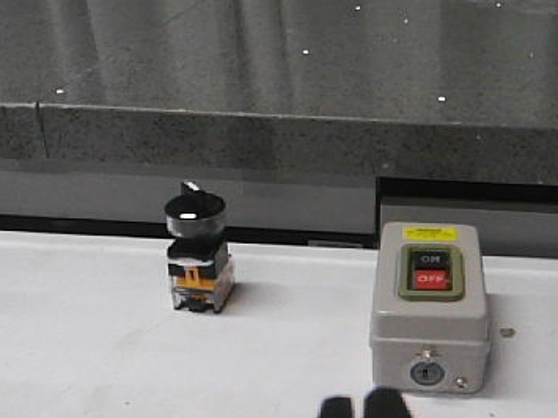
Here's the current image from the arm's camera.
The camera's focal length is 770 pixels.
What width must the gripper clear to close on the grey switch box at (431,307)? 5.6 centimetres
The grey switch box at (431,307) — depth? 38.3 centimetres
